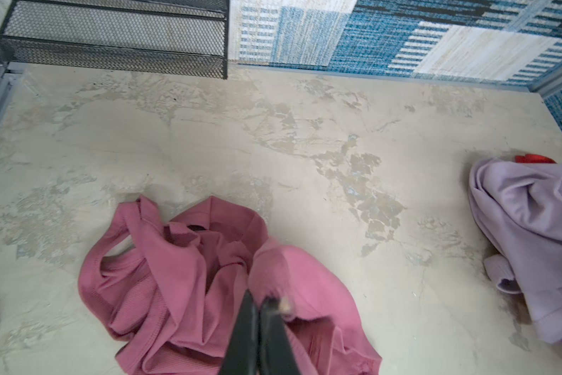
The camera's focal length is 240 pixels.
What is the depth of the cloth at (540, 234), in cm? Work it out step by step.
Physical span ≈ 25.1 cm
Edge pixels: (540, 163), (540, 338)
Apparent span = 338 - 163 = 175 px
Depth = focal length × physical span / apparent span = 240 × 25.1 / 175 = 34.4 cm
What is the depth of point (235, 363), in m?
0.060
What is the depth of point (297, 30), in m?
0.455
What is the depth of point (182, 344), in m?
0.279
